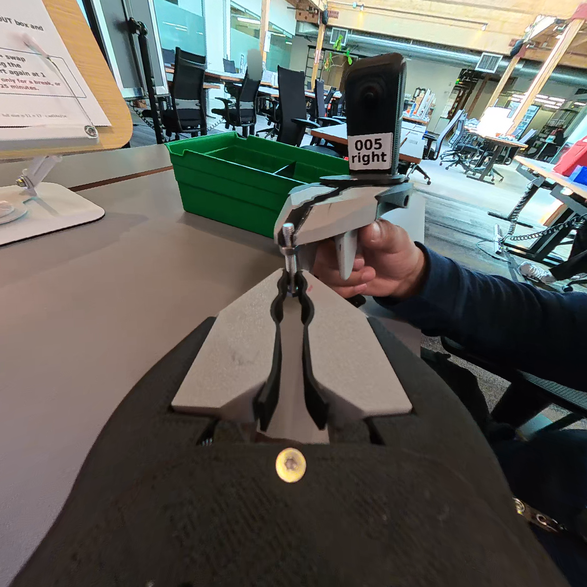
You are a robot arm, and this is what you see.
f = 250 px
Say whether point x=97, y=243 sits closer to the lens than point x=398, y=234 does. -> No
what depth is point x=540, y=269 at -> 2218 mm
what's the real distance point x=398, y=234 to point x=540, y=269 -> 2937 mm
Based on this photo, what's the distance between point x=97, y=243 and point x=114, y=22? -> 738 mm
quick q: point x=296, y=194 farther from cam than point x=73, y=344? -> No
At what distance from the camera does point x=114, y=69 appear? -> 663 mm
